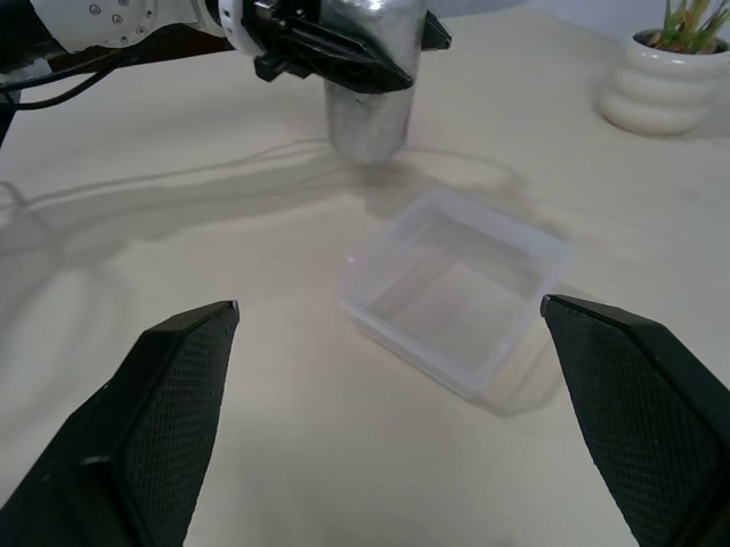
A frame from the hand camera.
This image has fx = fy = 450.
Prompt: What's the camera's distance to the spot at (314, 31)? Spell it out.
Response: Nine inches

Prompt: What's the camera's distance to the spot at (194, 23)? Spell it out.
Response: Twelve inches

Prompt: What's the camera's distance to the spot at (520, 203)? Spell it out.
Response: Fourteen inches

Prompt: What's the camera's distance to the spot at (420, 285)? Spell it out.
Response: Twelve inches

Prompt: What's the camera's distance to the spot at (587, 381)? Spell it out.
Response: Three inches

Prompt: What's the camera's distance to the spot at (414, 333)? Spell it out.
Response: Ten inches

Prompt: Along the viewing direction, how far away is the spot at (54, 269)? Spell it out.
Response: Twelve inches

Prompt: Measure the spot at (54, 269) to the spot at (194, 23), straight line. Spell it out.
Response: Eight inches

